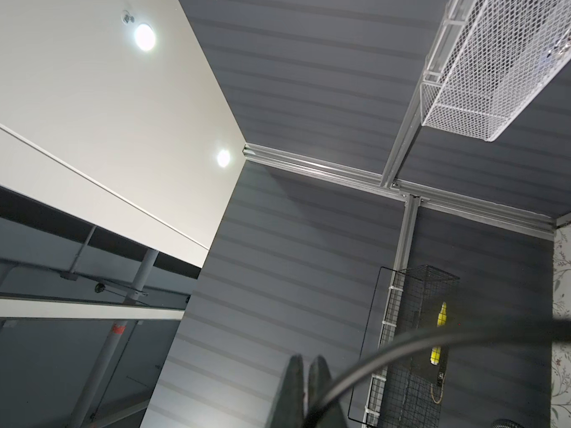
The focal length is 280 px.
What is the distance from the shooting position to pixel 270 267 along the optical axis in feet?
2.77

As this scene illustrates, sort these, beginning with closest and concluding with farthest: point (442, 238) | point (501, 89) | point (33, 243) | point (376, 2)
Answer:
point (501, 89)
point (376, 2)
point (442, 238)
point (33, 243)

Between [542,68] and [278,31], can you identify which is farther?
[278,31]

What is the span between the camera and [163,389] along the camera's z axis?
776 millimetres

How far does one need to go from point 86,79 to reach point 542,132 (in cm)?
189.9

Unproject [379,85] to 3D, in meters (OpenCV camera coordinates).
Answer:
(0.189, -0.242, 0.552)

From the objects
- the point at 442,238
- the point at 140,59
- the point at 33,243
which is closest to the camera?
the point at 442,238

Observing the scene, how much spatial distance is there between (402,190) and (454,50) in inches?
18.64

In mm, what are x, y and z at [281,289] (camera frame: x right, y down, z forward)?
(-10, 203, 822)

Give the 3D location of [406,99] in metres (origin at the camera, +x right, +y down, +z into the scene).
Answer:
(0.248, -0.220, 0.556)

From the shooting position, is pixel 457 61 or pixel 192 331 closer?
pixel 457 61

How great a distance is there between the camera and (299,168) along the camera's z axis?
0.92 metres

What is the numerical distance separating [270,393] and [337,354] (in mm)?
194

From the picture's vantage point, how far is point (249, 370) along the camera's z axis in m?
0.76

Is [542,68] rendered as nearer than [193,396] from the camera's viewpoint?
Yes

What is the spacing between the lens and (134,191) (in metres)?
2.04

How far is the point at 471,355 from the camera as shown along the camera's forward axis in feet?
2.29

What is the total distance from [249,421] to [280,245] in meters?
0.43

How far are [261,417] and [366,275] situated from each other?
435 millimetres

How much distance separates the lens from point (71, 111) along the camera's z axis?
1.52m

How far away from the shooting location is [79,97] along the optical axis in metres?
1.54

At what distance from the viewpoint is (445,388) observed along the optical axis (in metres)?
0.69

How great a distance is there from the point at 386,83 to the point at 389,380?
663 millimetres
